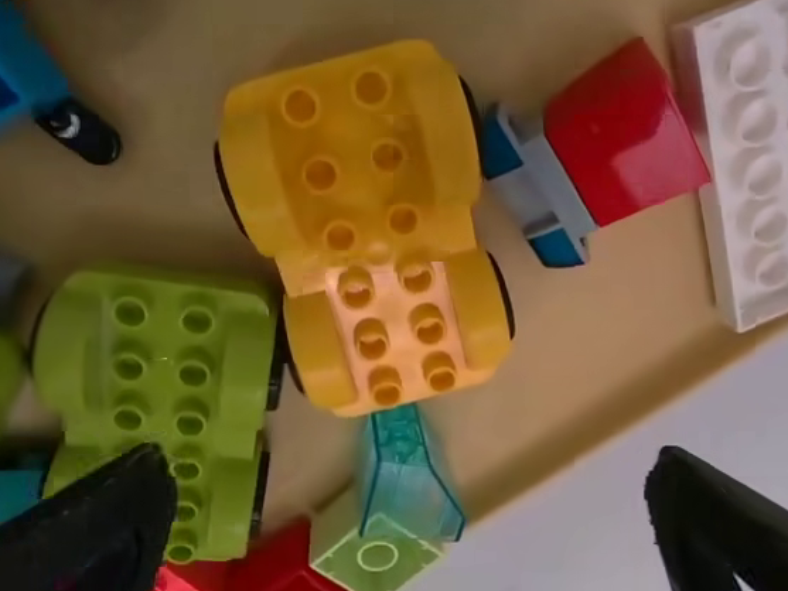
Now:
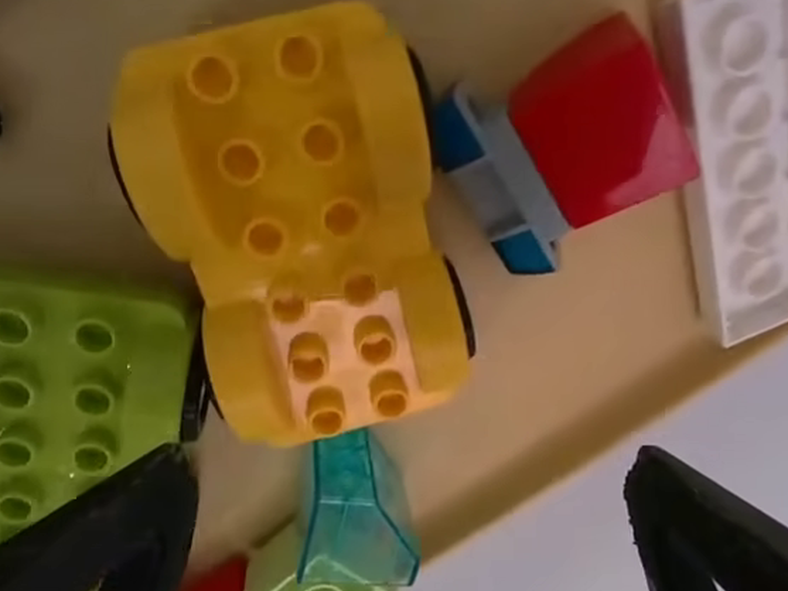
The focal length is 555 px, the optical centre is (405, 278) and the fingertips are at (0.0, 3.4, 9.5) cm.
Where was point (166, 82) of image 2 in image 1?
[263, 110]
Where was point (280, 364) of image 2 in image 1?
[348, 345]
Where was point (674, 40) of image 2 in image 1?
[687, 60]
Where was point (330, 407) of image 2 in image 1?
[390, 382]
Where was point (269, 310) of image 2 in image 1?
[340, 298]
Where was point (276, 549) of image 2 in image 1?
[336, 510]
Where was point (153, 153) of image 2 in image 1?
[255, 169]
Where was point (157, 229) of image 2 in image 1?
[253, 230]
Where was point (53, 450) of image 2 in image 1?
[159, 416]
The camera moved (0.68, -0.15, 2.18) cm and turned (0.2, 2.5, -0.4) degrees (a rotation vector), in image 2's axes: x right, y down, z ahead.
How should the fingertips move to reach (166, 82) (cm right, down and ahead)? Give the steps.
Same point in image 1: (263, 110)
Lens distortion: small
Corrected for the turn = (263, 110) rotated by (-0.2, -2.5, 0.4) degrees = (238, 109)
Parallax in x = 238 - 166 = 72 px
Pixels from centre = 238 - 405 = -167 px
Depth = (focal length * move right - pixels from centre * move ahead) / parallax = (555 * 0.68 - (-167) * 2.18) / 72 = (377.4 - (-364.06)) / 72 = 741.46 / 72 = 10.3 cm
Right of the camera = (x - centre x) * depth / focal length = (166 - 405) * 10.3 / 555 = -4.4 cm
Down from the camera = (y - centre y) * depth / focal length = (82 - 278) * 10.3 / 555 = -3.6 cm
Offset = (right, down, depth) - fingertips = (-4.4, -3.6, 10.3) - (0.0, 3.4, 9.5) = (-4.4, -7.0, 0.8) cm
Between the fingers? no
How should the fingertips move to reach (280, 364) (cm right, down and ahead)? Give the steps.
Same point in image 1: (348, 345)
Lens distortion: small
Corrected for the turn = (348, 345) rotated by (-0.2, -2.5, 0.4) degrees = (323, 347)
Parallax in x = 323 - 280 = 43 px
Pixels from centre = 323 - 405 = -82 px
Depth = (focal length * move right - pixels from centre * move ahead) / parallax = (555 * 0.68 - (-82) * 2.18) / 43 = (377.4 - (-178.76)) / 43 = 556.16 / 43 = 12.9 cm
Right of the camera = (x - centre x) * depth / focal length = (280 - 405) * 12.9 / 555 = -2.9 cm
Down from the camera = (y - centre y) * depth / focal length = (364 - 278) * 12.9 / 555 = 2.0 cm
Offset = (right, down, depth) - fingertips = (-2.9, 2.0, 12.9) - (0.0, 3.4, 9.5) = (-2.9, -1.4, 3.4) cm
Between the fingers? no
